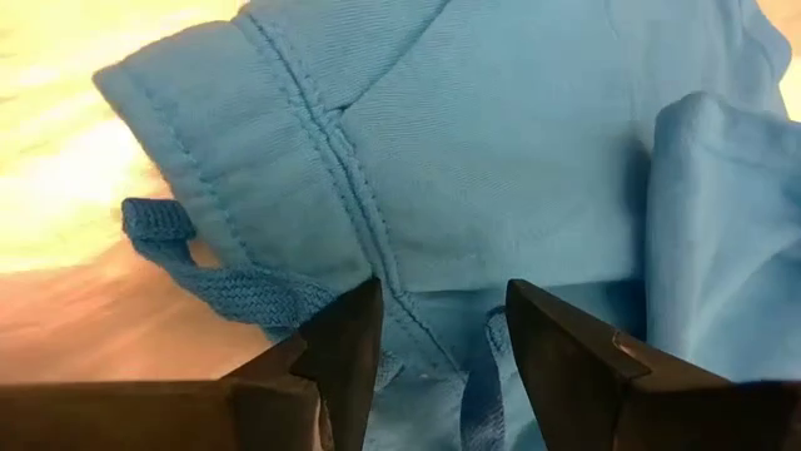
- How much more forward travel do the fingers need to be level with the teal-blue cloth near (404,142)?
- 0.021 m
- Could you tell me the side and height adjustment to line the gripper up with the teal-blue cloth near (404,142)?
- left by 0.010 m and up by 0.039 m
